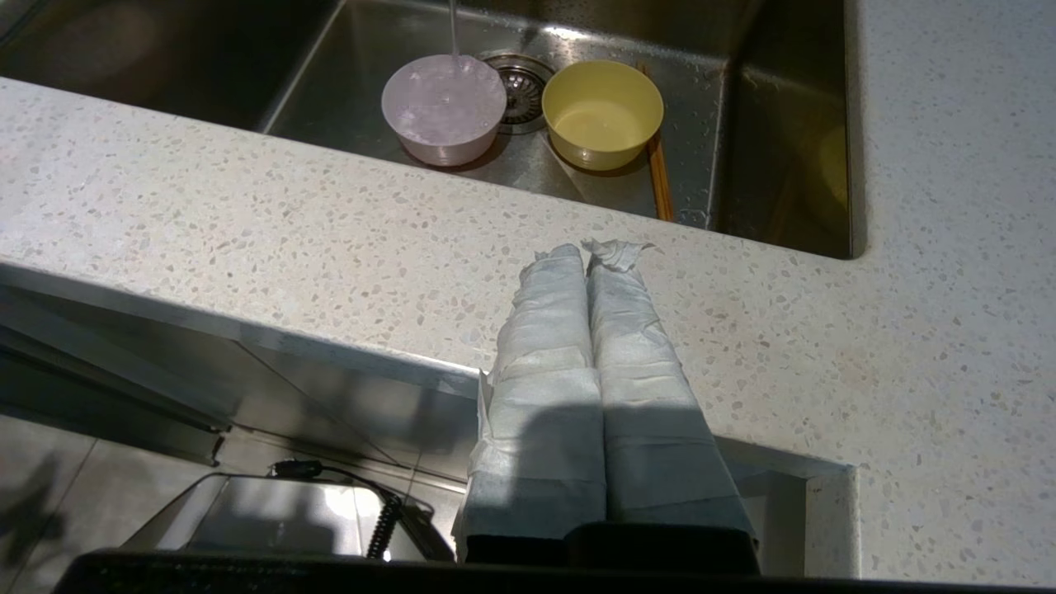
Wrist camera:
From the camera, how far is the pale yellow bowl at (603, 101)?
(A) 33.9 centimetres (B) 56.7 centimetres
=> B
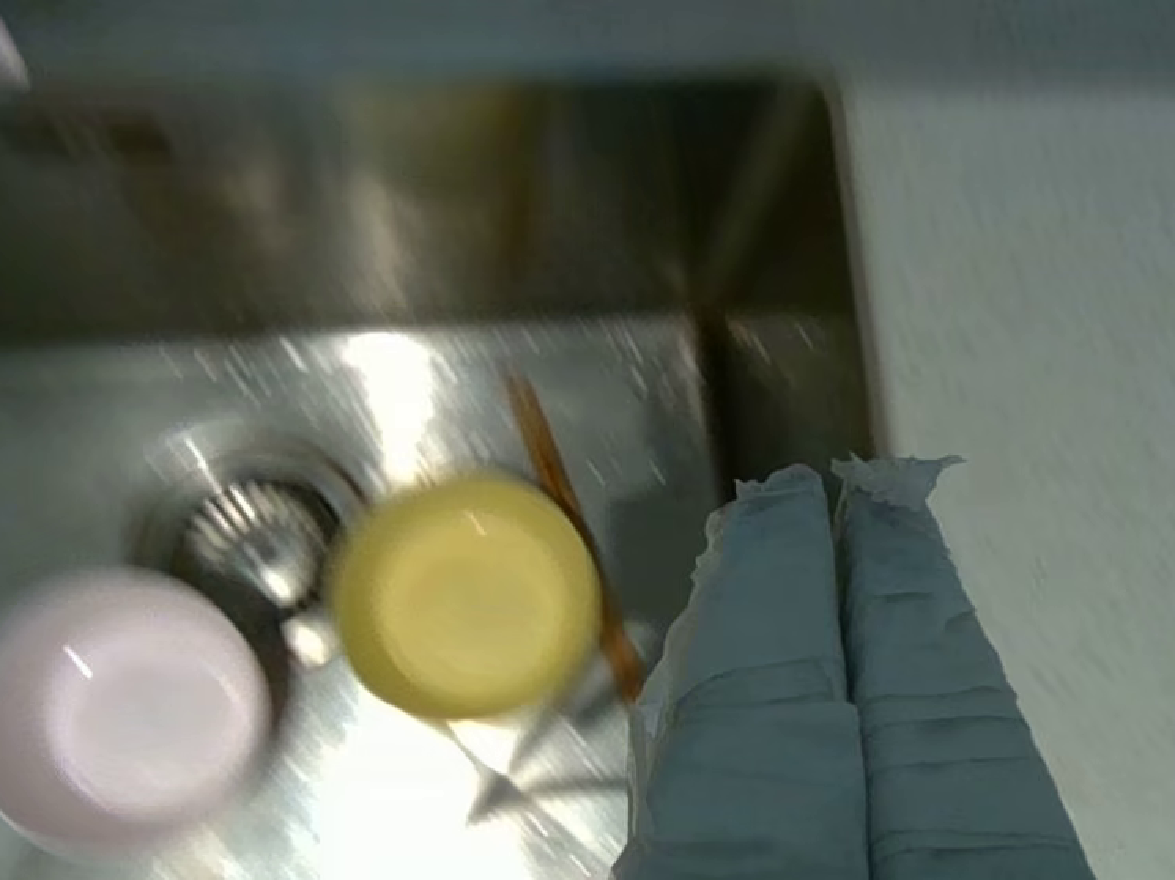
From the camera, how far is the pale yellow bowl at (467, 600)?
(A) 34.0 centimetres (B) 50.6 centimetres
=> B
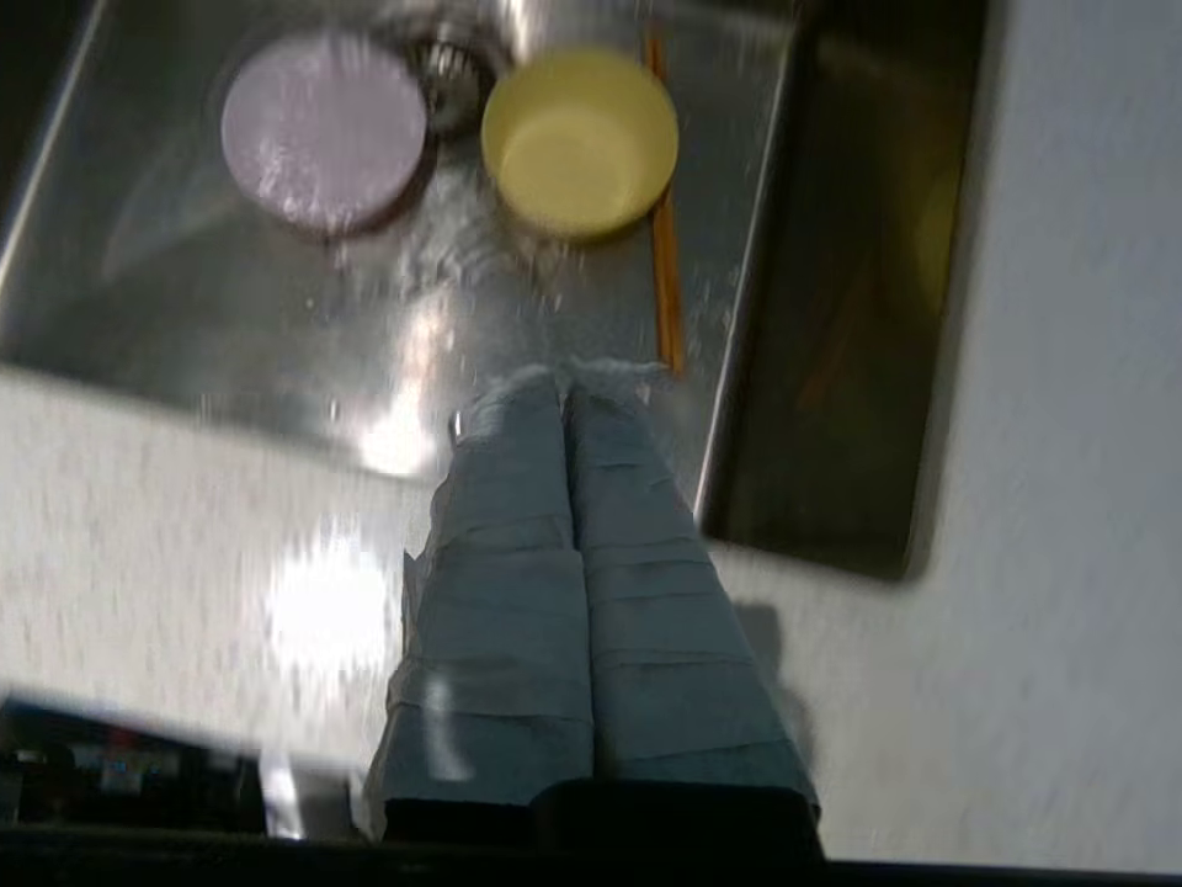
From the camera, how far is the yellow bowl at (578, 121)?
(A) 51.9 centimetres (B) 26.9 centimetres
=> A
